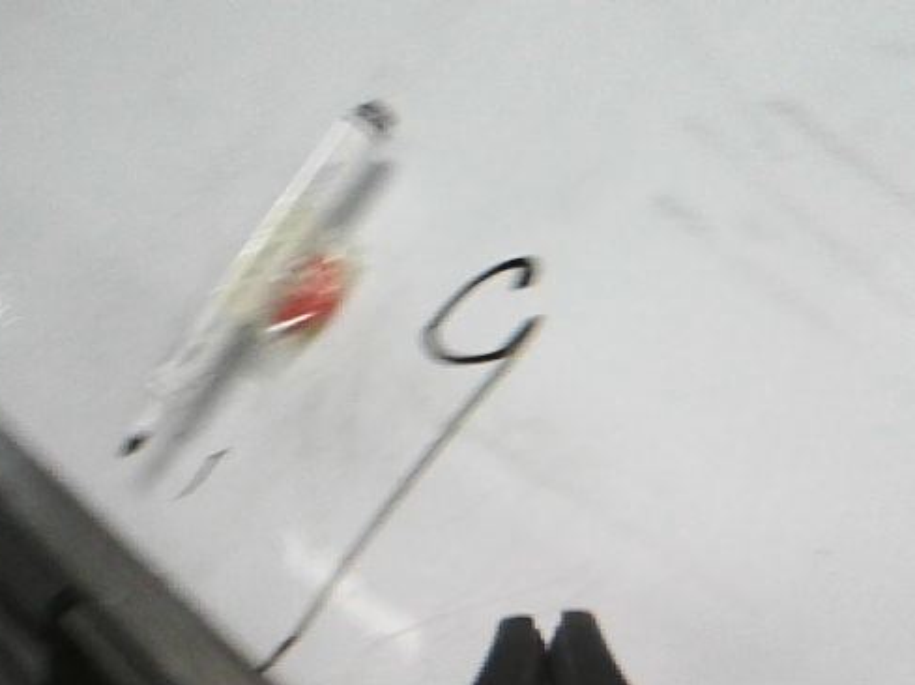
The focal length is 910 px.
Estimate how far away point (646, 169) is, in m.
0.293
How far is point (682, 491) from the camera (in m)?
0.248
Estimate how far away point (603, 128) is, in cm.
30.6
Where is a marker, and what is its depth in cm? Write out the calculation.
Location: (234, 309)
Endpoints: (138, 450), (380, 104)
Span in the image = √((380 − 138)² + (450 − 104)²) = 422 px
True span ≈ 15.6 cm
Depth = focal length × true span ÷ span in the image = 910 × 15.6 ÷ 422 = 33.6 cm
